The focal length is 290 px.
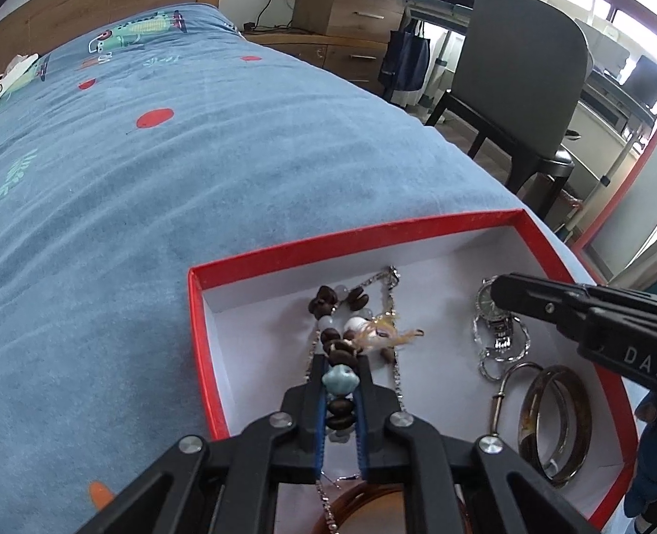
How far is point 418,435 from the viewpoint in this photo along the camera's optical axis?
0.219 feet

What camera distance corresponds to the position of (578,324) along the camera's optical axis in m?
0.08

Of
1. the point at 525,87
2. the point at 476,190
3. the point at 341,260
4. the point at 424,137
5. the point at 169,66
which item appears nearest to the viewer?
the point at 341,260

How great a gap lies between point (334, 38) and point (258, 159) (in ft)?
4.78

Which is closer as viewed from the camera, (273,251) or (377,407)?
(377,407)

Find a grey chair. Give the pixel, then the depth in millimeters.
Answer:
(519, 76), 541 millimeters

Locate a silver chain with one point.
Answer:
[393,300]

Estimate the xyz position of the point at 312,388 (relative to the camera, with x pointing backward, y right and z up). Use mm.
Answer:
(-91, -6, -40)

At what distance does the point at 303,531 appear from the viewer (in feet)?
0.26

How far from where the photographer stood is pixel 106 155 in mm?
198

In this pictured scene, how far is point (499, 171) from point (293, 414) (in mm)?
1710

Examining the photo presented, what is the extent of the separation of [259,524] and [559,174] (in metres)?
1.10

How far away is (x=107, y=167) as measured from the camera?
0.613 feet

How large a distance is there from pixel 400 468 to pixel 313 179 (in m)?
0.18

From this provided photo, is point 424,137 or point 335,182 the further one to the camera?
point 424,137

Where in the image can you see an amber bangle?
(555, 424)

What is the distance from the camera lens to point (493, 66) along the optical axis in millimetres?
594

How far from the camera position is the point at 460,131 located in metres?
1.61

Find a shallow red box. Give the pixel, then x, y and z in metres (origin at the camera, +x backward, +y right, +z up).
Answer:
(343,247), at (-0.132, 0.007, 0.009)

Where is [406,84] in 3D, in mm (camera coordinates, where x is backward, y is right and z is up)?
(-1296, 402, 979)

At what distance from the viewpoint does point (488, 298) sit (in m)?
0.15
